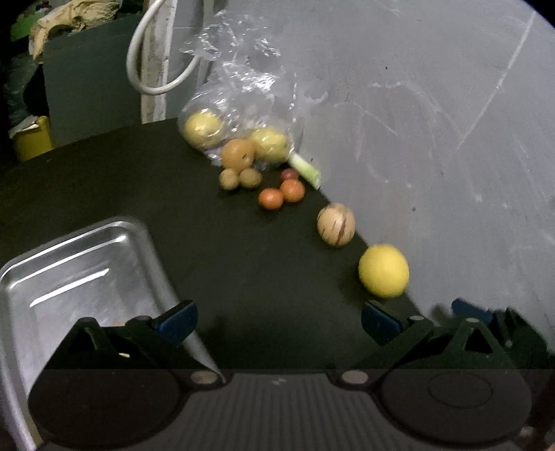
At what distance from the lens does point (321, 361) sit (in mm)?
225

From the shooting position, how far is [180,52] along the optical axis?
48.6 cm

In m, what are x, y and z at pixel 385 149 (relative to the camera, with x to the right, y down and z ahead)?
(0.124, -0.108, 0.271)

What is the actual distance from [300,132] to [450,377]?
14.57 inches

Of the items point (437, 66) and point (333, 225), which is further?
point (333, 225)

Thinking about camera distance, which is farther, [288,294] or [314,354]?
[288,294]

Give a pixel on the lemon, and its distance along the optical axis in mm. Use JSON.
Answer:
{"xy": [383, 271], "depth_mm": 255}

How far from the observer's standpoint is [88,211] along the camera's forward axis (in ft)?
0.795

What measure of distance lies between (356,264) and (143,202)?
0.271 meters

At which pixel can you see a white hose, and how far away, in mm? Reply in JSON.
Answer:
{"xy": [133, 62], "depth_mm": 352}

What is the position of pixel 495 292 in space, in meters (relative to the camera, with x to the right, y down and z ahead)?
(0.237, 0.057, 0.204)

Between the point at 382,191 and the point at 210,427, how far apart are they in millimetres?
308

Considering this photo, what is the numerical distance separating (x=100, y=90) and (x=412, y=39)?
40.75 inches

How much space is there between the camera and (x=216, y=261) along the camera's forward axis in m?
0.258

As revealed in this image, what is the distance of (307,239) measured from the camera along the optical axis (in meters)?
0.313

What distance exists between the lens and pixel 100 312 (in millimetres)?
187

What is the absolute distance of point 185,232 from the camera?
269 mm

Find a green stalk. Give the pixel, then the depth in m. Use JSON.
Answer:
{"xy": [305, 168], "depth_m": 0.370}

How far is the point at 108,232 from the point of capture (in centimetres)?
22.7

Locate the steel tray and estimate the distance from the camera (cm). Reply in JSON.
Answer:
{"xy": [80, 278], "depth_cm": 19.6}

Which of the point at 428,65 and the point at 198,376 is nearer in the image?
the point at 198,376
